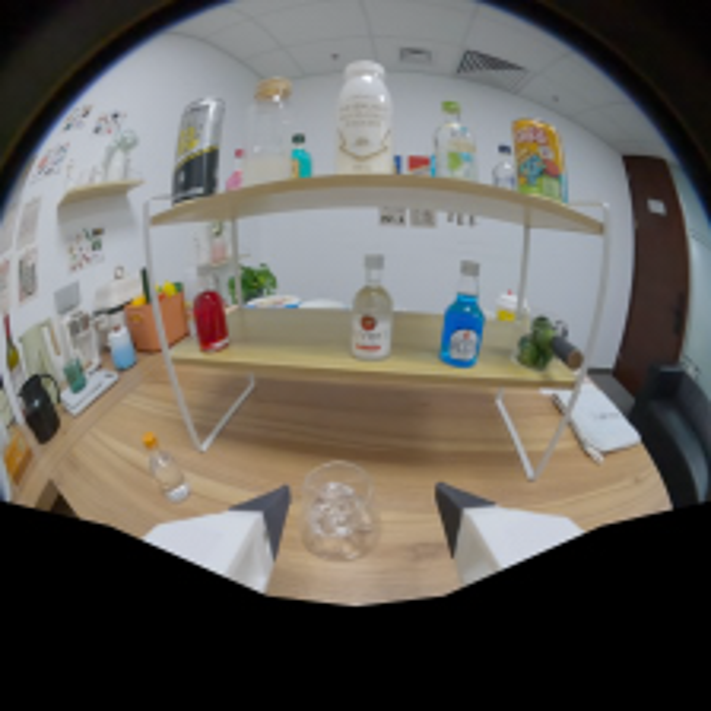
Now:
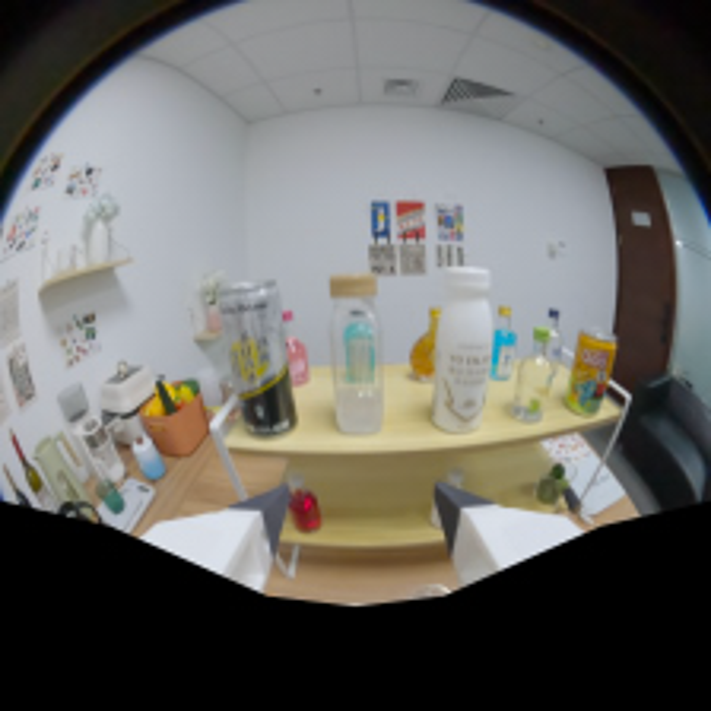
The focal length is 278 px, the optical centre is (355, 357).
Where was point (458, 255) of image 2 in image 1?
[469, 215]
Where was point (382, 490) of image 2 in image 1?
[312, 331]
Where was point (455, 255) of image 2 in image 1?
[466, 214]
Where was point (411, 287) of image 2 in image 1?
[420, 238]
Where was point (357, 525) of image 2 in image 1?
[265, 350]
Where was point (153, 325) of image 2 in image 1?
[157, 246]
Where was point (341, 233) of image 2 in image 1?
hidden
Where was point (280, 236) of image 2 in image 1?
hidden
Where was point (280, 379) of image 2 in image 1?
[205, 154]
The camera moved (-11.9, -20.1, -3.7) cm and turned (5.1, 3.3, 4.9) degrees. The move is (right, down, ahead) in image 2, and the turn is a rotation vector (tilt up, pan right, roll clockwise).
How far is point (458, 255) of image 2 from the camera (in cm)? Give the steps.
In image 1: (469, 215)
Lens distortion: too large to triangulate
Estimated depth ≈ 186.6 cm
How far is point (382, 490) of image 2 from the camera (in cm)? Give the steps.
In image 1: (312, 331)
Lens distortion: too large to triangulate
Estimated depth ≈ 39.0 cm
